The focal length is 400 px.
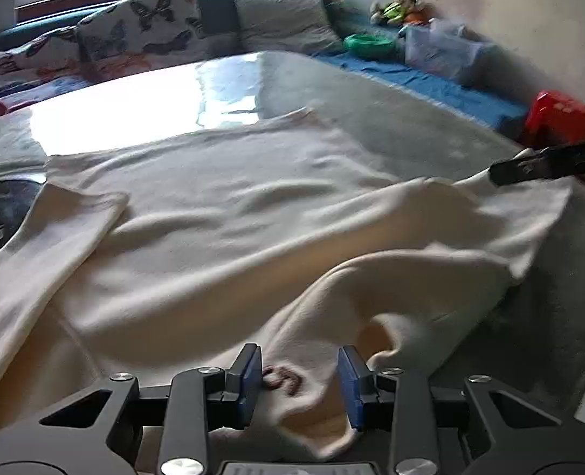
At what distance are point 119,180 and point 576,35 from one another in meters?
2.13

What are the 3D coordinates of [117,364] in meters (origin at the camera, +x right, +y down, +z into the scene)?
(-0.086, 0.061, 0.175)

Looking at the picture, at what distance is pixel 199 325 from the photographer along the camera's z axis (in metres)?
0.20

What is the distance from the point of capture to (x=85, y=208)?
263mm

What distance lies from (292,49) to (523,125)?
4.123 feet

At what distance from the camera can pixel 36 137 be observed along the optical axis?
40.3 cm

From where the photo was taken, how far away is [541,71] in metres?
1.66

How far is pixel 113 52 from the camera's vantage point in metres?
1.57

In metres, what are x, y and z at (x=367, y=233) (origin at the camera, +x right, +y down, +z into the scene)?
(0.046, -0.002, 0.244)

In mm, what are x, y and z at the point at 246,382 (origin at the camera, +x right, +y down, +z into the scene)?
(-13, 39, 104)

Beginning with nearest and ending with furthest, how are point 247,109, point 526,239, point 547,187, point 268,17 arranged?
point 526,239
point 547,187
point 247,109
point 268,17

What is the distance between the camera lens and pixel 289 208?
289 millimetres

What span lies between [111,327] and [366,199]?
181 mm

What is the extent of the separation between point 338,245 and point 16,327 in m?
0.19

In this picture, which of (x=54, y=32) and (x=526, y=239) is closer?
(x=526, y=239)

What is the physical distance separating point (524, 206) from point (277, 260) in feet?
0.81

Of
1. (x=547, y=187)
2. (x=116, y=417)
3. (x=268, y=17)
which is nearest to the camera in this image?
(x=116, y=417)

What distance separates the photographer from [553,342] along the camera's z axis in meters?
0.21

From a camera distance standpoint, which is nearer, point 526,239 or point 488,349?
point 488,349

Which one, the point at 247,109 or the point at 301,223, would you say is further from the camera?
the point at 247,109

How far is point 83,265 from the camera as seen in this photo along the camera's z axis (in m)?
0.22

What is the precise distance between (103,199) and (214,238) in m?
0.09

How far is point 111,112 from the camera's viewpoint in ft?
1.50
